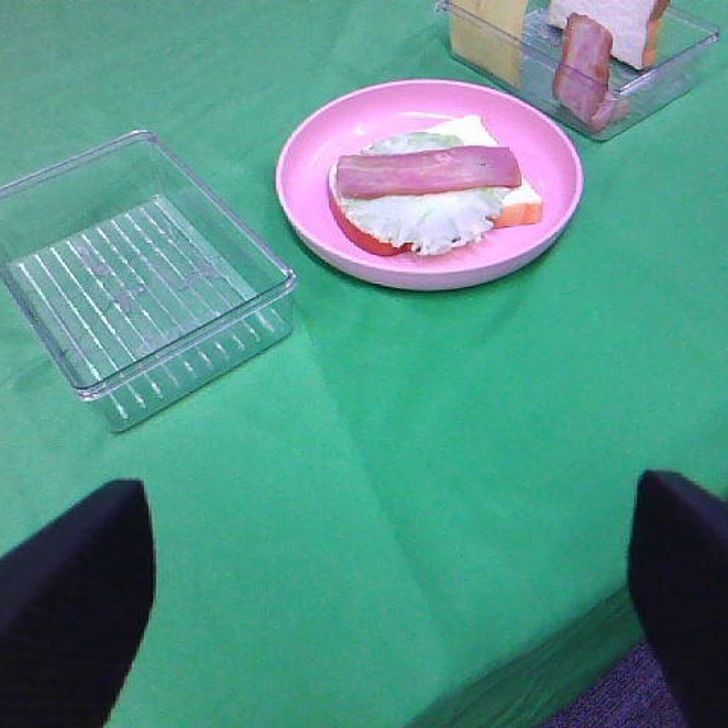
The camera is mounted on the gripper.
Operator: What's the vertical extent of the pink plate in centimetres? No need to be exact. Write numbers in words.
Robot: Three centimetres.
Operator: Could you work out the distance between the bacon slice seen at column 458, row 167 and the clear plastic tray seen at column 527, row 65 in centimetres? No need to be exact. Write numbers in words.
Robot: Fifteen centimetres.
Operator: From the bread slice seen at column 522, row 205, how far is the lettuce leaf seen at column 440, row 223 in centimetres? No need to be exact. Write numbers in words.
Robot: Six centimetres.
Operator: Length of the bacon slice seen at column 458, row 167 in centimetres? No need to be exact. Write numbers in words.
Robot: Thirteen centimetres.
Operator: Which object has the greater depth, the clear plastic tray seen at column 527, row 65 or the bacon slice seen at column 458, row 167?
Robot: The clear plastic tray.
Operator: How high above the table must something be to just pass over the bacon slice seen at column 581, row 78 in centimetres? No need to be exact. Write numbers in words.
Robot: Nine centimetres.
